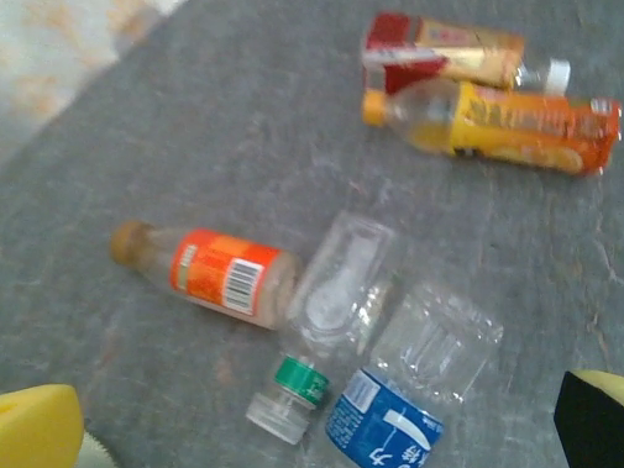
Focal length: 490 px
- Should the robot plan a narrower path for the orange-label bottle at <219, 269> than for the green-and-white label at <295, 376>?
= no
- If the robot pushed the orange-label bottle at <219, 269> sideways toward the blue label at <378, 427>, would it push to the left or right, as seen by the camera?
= right
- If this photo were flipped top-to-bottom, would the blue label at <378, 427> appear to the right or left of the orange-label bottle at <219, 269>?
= right
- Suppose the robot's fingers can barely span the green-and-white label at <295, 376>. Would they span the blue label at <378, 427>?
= no
